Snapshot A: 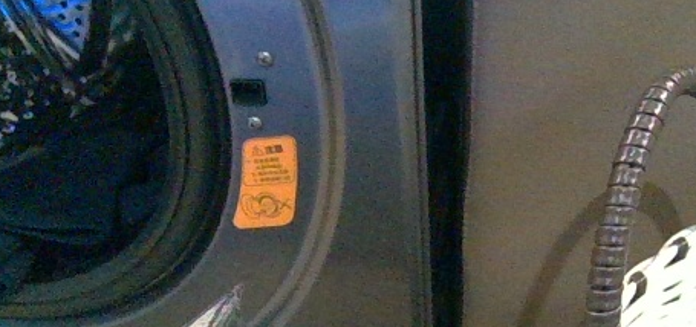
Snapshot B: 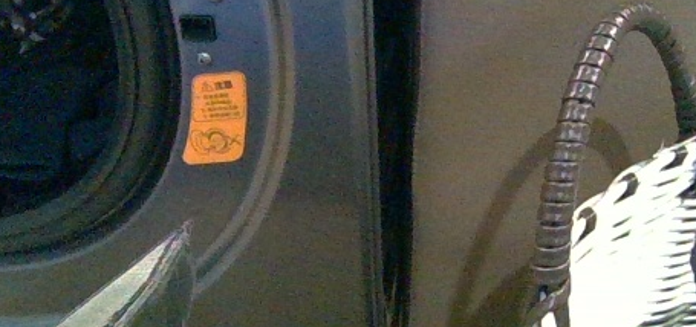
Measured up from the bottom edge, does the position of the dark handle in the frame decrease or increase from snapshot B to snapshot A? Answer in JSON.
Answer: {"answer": "decrease"}
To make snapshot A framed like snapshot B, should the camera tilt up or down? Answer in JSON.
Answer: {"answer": "down"}
